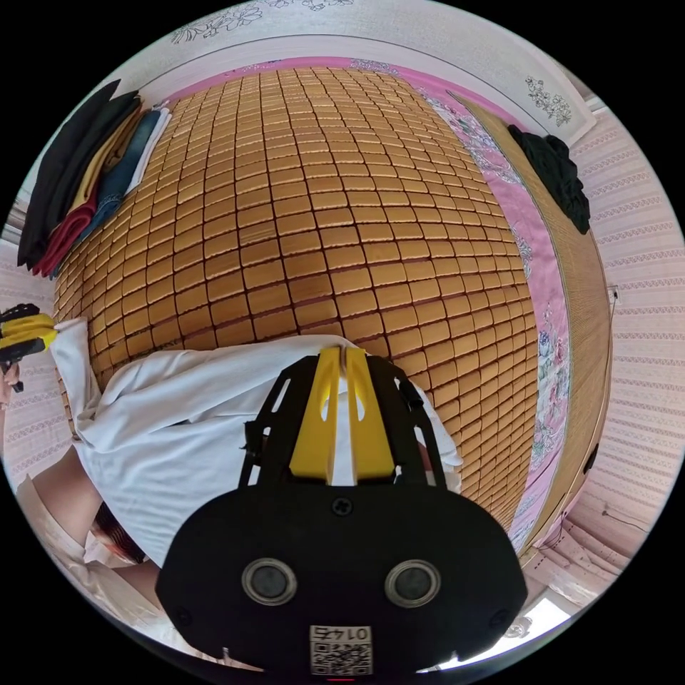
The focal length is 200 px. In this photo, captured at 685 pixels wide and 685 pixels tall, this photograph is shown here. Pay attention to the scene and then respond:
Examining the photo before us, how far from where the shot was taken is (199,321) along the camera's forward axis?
0.146 m

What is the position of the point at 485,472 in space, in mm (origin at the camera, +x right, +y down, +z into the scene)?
(204, 176, 207)

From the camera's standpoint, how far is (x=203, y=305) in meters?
0.146

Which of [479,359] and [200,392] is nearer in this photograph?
[200,392]

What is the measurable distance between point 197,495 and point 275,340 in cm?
19.2

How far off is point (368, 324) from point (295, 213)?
0.404 feet

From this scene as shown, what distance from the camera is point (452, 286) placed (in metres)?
0.184

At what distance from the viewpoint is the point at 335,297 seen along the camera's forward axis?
6.43 inches

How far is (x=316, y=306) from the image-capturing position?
161mm

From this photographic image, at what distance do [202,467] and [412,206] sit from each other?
345mm

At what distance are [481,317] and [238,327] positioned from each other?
249 mm

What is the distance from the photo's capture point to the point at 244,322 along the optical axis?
153 millimetres

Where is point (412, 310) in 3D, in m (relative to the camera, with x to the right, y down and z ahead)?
(0.065, -0.036, 0.175)

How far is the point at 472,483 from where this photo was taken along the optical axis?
0.203 m

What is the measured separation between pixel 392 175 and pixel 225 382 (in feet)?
0.887

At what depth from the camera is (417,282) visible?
0.577 ft

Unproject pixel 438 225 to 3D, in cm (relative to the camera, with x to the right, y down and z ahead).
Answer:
(10.6, -13.6, 18.0)

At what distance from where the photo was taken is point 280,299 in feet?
0.514
